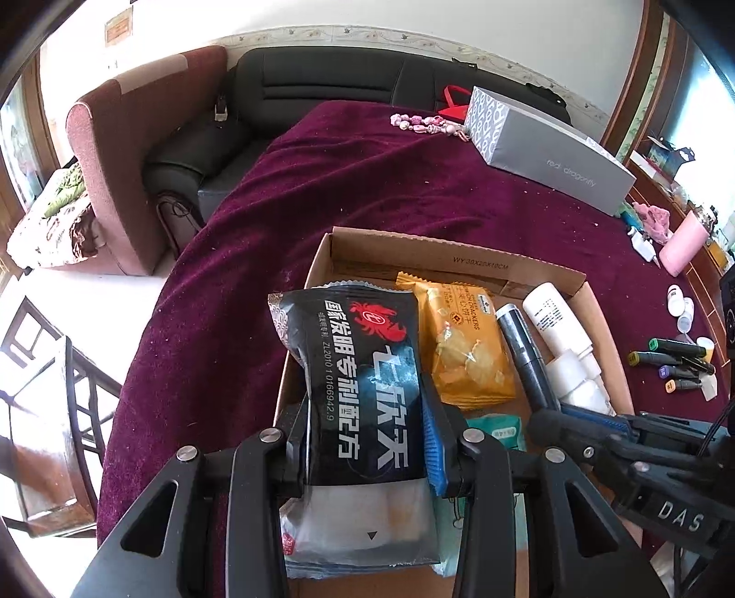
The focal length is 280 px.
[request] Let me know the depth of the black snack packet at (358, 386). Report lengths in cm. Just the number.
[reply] 9.5
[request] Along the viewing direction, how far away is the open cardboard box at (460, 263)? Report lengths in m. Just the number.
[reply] 0.171
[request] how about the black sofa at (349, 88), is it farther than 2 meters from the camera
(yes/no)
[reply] no
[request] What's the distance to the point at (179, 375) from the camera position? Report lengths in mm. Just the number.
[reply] 123
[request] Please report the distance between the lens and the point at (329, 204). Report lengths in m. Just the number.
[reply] 0.219
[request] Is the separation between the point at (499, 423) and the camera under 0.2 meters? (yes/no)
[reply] yes
